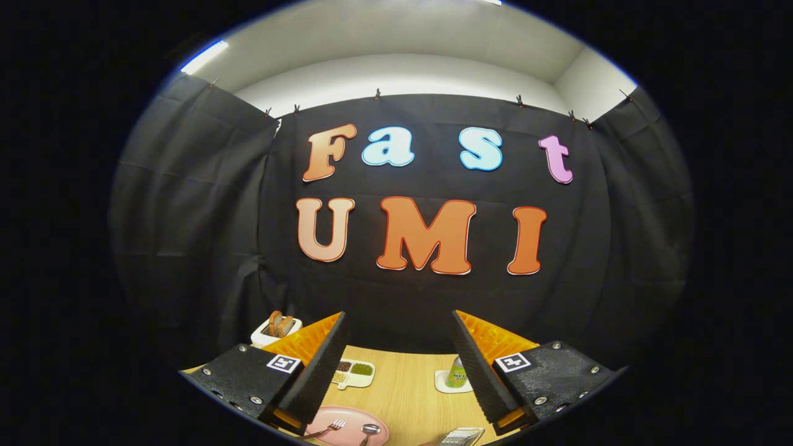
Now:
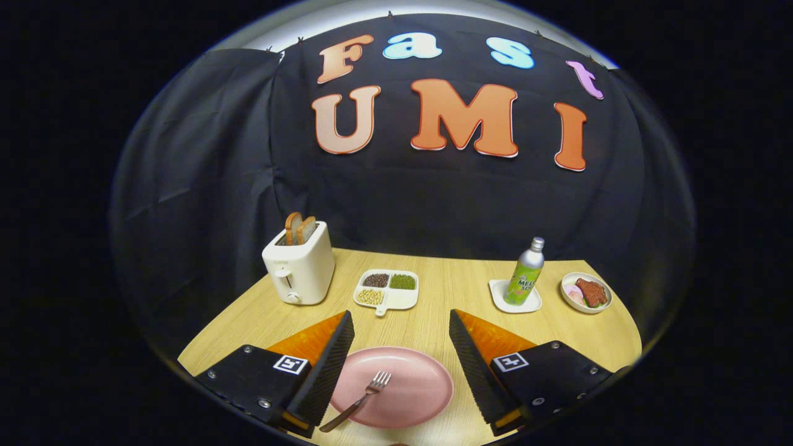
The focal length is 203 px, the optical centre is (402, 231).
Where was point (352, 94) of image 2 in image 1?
[330, 203]
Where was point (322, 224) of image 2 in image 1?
[298, 322]
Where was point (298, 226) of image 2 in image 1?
[279, 323]
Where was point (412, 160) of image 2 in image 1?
[377, 275]
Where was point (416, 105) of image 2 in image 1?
[383, 224]
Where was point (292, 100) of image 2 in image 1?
[281, 189]
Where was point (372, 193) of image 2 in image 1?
[342, 297]
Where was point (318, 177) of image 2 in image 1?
[297, 274]
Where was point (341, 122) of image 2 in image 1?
[320, 230]
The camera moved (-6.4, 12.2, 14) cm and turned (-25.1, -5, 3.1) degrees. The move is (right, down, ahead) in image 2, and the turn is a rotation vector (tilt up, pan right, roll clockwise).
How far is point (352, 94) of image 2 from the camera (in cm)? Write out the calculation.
Match in image 1: (330, 203)
Lens distortion: too large to triangulate
Depth by eye ~ 56.5 cm
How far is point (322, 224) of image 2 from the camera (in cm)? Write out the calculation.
Match in image 1: (298, 322)
Lens distortion: too large to triangulate
Depth by eye ~ 53.5 cm
